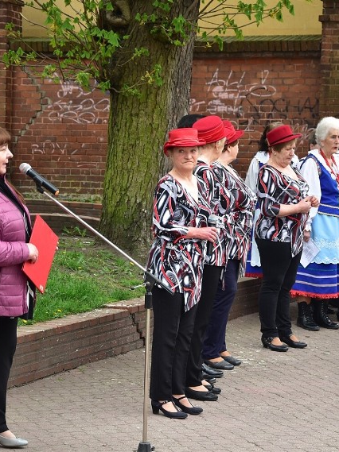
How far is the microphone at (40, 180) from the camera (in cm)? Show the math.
Edge pixels: (20, 164), (57, 196)
Actual size across the view ≈ 27.0 cm
Size in pixels = √((57 - 20)² + (196 - 164)²) = 49 px
Focal length ≈ 1050 px
Distance from the camera = focal length · actual size / size in pixels = 1050 · 27.0 / 49 = 578.6 cm
